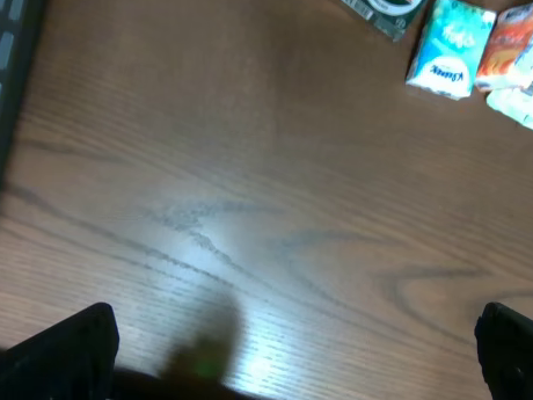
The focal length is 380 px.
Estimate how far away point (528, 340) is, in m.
0.074
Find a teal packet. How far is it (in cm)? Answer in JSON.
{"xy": [457, 33], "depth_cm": 31.4}
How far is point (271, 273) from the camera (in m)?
0.354
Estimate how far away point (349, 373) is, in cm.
37.4
